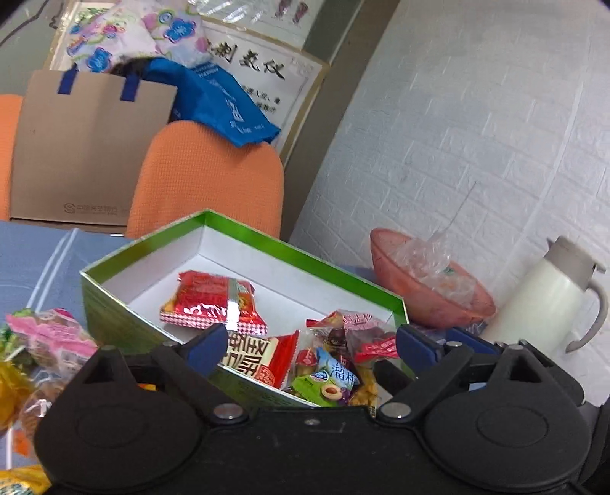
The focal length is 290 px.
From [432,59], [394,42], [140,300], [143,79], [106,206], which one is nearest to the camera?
[140,300]

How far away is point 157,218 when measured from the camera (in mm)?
523

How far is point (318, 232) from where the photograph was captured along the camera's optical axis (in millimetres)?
1000

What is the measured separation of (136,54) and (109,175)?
29.4cm

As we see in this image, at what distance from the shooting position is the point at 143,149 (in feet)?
1.783

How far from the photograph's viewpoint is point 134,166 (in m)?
0.547

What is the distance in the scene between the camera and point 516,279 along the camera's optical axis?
0.442m

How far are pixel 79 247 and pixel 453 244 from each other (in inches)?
26.24

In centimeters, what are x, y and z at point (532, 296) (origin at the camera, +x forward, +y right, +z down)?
(32.1, 31.8, 5.2)

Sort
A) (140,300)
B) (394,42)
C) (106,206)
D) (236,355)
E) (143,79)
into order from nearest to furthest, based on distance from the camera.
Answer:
(236,355) → (140,300) → (143,79) → (106,206) → (394,42)

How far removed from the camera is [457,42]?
534 mm

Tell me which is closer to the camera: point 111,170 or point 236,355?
point 236,355

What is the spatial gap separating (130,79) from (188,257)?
1.624 feet

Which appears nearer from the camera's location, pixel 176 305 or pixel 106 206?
pixel 176 305

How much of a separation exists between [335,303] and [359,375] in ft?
0.476

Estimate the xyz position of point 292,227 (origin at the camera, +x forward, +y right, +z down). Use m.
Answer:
(1.147, -0.087, -0.136)

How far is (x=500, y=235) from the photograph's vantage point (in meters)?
0.477

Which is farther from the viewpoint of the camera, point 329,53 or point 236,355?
point 329,53

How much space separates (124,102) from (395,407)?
72.0 cm

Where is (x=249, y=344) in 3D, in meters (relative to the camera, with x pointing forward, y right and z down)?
(0.207, -0.050, 0.064)

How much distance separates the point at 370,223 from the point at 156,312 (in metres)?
0.650

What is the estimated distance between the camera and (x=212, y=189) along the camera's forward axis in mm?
577

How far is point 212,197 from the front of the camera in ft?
1.905
